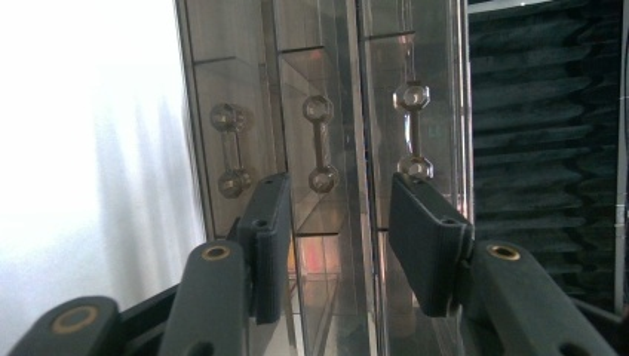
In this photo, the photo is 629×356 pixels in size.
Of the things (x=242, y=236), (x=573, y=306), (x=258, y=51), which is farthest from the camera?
(x=258, y=51)

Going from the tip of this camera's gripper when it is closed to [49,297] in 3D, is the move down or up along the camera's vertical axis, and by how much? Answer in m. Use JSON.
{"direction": "down", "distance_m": 0.020}

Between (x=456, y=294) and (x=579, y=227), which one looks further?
(x=579, y=227)

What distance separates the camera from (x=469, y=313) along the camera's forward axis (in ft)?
0.226

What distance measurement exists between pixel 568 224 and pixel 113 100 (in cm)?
242.5

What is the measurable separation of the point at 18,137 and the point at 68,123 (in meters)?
0.012

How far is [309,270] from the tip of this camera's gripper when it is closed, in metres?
0.028

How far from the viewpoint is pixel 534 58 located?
6.282 feet

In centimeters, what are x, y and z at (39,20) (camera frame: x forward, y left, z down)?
(7.2, 6.2, -3.6)

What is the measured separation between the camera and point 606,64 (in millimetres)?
1832

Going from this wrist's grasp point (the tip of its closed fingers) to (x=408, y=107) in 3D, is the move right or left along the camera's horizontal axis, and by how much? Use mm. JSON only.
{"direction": "right", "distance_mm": 20}

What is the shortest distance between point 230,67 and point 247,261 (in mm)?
79

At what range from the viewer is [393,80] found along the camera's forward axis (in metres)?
0.099

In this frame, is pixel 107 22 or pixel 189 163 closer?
pixel 107 22

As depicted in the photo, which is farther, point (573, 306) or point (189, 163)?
point (189, 163)

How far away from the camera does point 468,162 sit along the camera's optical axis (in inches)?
3.80

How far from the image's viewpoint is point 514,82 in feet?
6.377

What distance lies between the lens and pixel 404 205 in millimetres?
89

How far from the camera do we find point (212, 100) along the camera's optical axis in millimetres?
122

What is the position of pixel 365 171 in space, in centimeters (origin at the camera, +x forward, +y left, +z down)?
(10.0, -1.6, -0.2)

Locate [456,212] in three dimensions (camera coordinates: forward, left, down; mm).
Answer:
(77, -34, 8)

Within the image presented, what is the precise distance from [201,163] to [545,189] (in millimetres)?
2304

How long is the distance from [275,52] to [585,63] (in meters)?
2.445

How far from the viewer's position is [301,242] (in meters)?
0.111

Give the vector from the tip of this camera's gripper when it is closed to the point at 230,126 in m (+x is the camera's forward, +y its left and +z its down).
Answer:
(0.007, 0.040, -0.025)

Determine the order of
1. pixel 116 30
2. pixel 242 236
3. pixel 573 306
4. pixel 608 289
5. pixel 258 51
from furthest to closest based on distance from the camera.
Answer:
pixel 608 289, pixel 258 51, pixel 116 30, pixel 242 236, pixel 573 306
